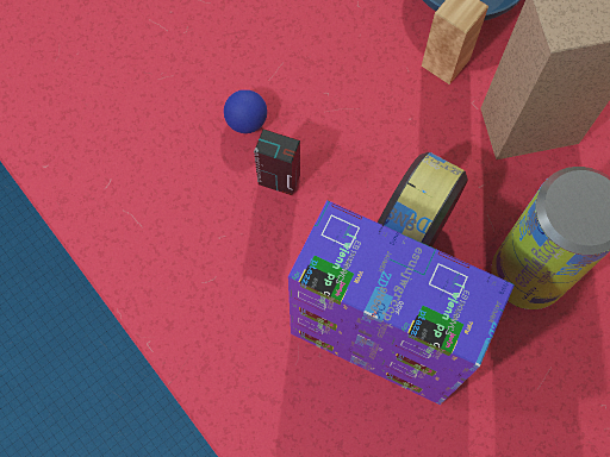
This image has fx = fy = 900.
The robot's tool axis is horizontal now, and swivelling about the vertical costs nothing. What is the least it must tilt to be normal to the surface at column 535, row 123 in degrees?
0

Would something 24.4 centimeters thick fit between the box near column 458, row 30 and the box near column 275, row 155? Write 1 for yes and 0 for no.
0

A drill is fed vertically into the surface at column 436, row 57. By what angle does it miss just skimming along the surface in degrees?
0

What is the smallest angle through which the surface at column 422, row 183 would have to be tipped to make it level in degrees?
8

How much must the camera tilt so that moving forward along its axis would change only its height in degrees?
19

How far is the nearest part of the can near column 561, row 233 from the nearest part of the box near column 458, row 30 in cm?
12.9

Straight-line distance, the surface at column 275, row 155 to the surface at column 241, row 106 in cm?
6.3

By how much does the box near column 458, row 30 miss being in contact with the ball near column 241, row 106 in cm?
12.3

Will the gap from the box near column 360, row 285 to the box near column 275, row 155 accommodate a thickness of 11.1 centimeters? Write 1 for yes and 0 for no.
0

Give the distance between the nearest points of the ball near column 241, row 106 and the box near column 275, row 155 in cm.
2.1

